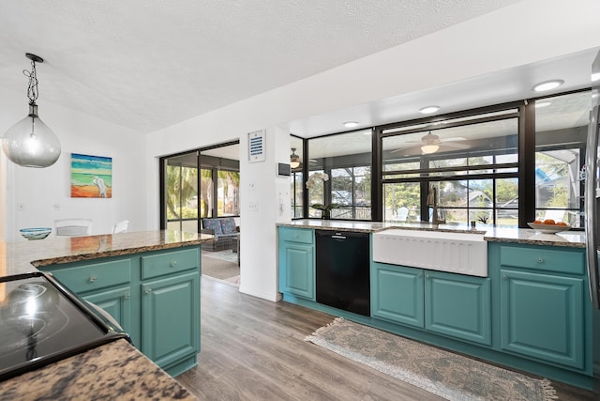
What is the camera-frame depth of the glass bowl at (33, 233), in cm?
205.7
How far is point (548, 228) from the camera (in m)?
2.096
